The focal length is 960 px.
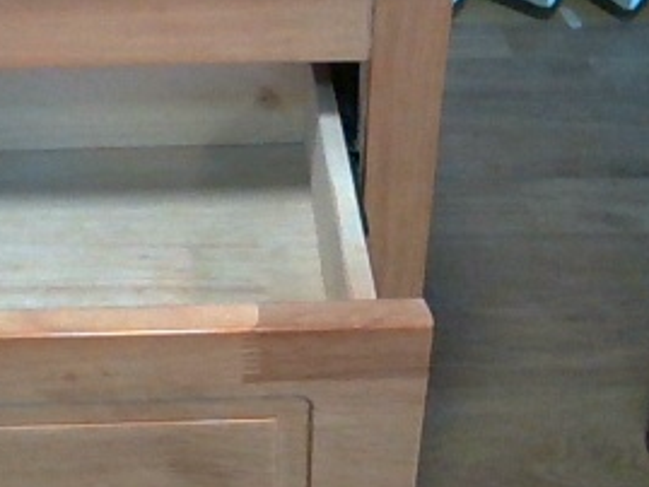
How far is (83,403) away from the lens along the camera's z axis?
316 mm

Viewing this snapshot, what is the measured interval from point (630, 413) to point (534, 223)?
0.264 metres

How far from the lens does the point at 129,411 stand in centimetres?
32.0

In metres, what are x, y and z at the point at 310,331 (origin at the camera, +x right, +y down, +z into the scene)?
(-0.005, 0.027, 0.305)

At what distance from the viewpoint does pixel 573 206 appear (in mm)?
1064

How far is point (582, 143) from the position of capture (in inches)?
46.03

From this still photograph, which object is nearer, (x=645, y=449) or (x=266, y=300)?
(x=266, y=300)

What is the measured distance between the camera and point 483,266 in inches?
38.62

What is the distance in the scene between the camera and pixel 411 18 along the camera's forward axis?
461mm

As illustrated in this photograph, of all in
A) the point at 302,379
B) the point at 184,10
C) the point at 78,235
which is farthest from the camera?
the point at 78,235

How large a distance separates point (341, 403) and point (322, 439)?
0.060 feet

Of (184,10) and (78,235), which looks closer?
(184,10)

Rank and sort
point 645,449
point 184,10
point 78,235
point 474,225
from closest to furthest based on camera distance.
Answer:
point 184,10, point 78,235, point 645,449, point 474,225

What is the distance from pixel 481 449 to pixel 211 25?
47.1cm

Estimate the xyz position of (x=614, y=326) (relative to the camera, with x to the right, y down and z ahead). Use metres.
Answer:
(0.266, 0.075, 0.918)

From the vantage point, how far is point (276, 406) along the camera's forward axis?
1.064 ft

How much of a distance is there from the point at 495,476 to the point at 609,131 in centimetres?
56.4

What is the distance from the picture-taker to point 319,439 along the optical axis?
13.21 inches

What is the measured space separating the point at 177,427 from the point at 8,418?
0.056m

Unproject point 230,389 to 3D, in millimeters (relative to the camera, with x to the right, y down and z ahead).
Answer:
(-31, 47, 318)

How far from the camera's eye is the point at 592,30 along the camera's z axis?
4.689 ft

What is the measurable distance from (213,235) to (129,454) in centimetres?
19.9

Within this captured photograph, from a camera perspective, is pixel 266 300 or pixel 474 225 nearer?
pixel 266 300
